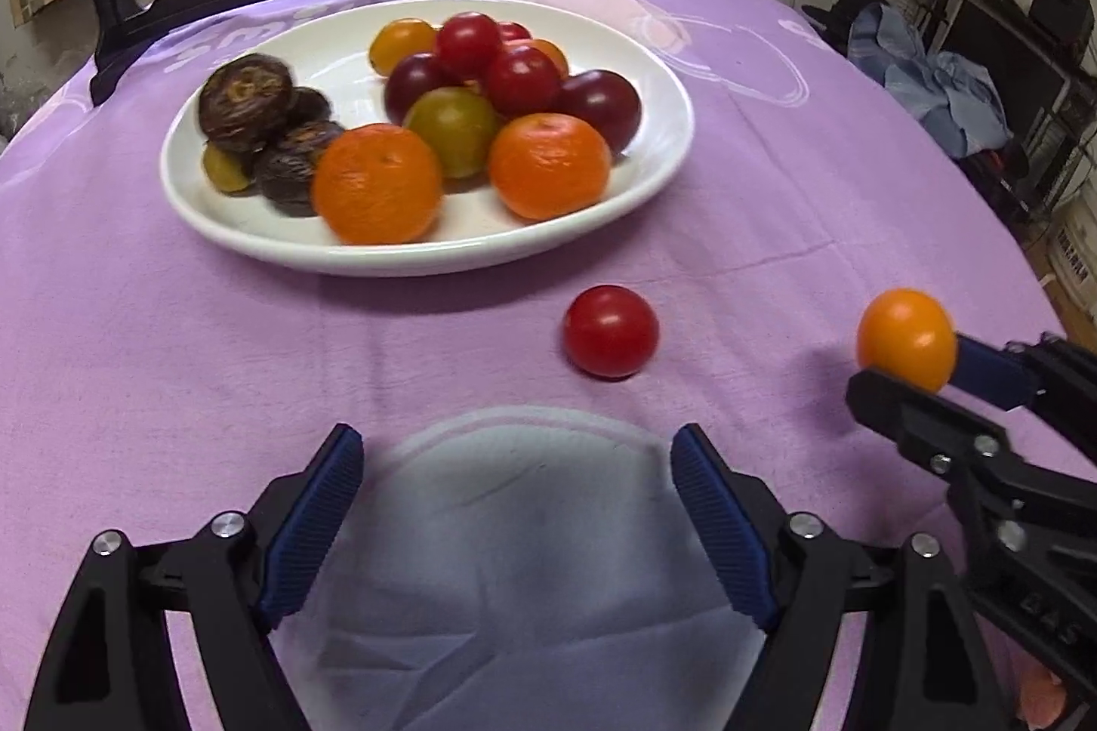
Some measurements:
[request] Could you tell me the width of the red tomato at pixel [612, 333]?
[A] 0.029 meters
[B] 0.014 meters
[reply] A
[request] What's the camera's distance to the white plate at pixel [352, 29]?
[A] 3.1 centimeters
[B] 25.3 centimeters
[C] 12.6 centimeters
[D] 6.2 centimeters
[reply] B
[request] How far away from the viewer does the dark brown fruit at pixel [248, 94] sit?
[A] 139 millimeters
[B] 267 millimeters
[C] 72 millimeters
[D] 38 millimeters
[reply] A
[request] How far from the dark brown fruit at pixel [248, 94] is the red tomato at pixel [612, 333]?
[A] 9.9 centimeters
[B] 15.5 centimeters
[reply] B
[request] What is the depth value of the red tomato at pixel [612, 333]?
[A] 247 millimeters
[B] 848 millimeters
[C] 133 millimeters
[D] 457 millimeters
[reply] C
